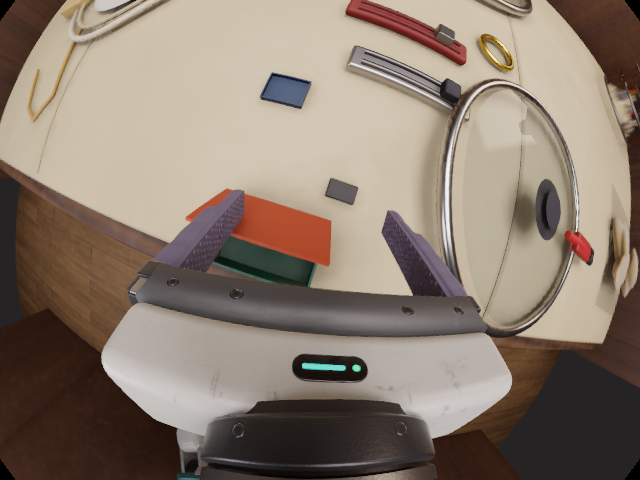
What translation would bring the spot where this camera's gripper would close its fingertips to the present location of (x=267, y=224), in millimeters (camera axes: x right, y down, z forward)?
(-45, 11, 6)

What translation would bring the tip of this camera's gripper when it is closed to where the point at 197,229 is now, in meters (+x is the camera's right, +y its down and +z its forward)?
(-0.066, 0.020, -0.085)

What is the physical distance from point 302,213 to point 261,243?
8.7cm

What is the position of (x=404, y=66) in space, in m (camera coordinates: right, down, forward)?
(0.129, -0.266, 0.272)

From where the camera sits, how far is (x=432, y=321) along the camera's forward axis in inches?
2.83

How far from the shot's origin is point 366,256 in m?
0.32

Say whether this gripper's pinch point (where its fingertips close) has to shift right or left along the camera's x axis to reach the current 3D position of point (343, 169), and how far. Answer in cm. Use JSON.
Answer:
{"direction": "right", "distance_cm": 3.6}

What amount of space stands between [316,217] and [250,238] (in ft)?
0.32

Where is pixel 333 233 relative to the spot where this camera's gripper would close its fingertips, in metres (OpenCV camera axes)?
(0.022, 0.017, 0.105)

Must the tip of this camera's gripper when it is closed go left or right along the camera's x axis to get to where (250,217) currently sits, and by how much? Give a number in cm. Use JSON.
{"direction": "left", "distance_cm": 6.2}

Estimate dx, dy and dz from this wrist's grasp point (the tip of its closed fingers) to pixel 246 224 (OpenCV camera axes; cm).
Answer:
(-6.1, 1.2, -0.7)

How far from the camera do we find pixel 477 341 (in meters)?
0.06

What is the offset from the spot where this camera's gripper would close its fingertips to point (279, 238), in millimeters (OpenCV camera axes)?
(-31, 24, -9)

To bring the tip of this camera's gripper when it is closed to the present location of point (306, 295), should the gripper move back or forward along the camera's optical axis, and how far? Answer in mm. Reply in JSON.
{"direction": "back", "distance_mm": 131}

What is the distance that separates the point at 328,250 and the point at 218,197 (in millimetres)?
129

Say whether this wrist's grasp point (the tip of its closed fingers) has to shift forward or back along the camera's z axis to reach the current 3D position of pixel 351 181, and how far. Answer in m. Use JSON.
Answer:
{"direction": "forward", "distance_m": 0.100}

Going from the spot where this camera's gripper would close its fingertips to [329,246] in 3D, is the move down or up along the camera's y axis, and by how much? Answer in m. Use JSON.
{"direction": "down", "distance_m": 0.032}

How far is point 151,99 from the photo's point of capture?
0.27m

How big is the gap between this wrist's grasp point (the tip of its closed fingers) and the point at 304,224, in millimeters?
34

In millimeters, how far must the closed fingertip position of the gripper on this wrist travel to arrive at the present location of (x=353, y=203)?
109
